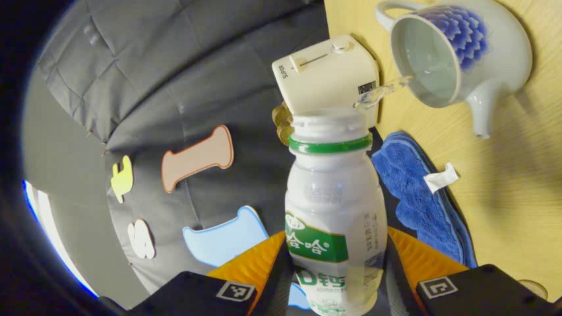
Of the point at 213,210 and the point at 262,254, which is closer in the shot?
the point at 262,254

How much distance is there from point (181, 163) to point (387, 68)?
671 mm

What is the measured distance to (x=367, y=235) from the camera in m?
0.090

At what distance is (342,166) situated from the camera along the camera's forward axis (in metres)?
0.087

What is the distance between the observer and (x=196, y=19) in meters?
0.428

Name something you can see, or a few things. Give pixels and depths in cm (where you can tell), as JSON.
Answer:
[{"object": "blue cloth", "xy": [421, 188], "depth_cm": 27.3}, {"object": "wooden table", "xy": [556, 162]}, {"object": "white teapot", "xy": [458, 54], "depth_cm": 5.9}, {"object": "clear water bottle", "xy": [336, 216]}]

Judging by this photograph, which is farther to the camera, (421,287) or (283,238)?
(283,238)

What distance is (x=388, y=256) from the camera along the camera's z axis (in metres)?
0.096

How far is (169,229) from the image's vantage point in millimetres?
642

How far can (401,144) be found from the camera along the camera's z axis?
0.300m

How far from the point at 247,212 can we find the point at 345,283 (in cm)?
47.7

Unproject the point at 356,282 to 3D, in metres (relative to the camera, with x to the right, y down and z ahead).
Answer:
(0.037, 0.082, 0.095)

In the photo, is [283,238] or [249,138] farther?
[249,138]

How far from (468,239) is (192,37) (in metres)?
0.771

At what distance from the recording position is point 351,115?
8.4 centimetres

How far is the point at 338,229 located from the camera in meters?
0.087

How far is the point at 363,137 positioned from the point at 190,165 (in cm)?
65.9

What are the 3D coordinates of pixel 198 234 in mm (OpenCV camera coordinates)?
(-269, 270, 590)
